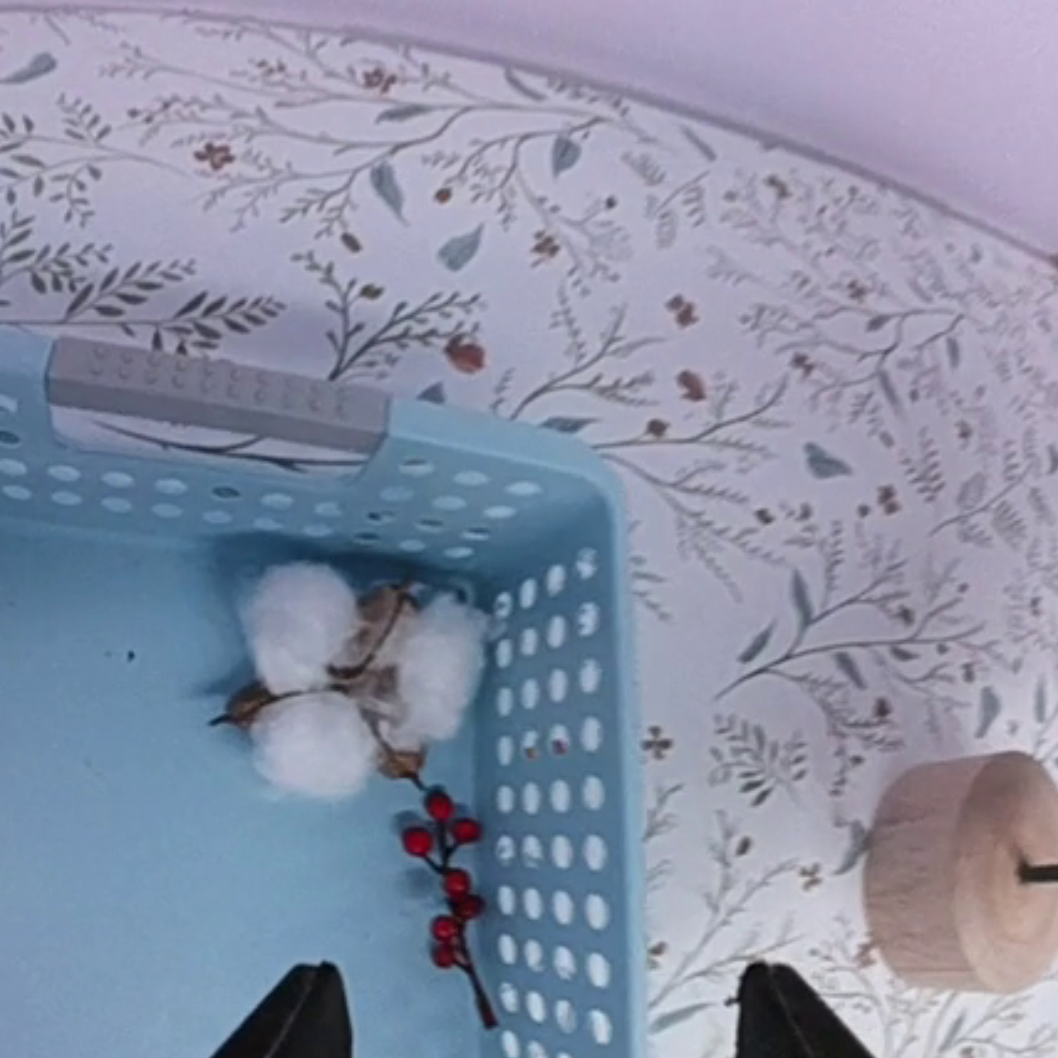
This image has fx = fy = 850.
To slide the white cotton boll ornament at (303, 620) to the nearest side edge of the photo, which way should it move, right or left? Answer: left
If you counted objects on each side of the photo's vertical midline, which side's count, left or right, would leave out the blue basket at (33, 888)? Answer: right
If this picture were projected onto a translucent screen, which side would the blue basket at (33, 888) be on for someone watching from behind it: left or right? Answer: right
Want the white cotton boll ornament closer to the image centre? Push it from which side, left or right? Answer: left
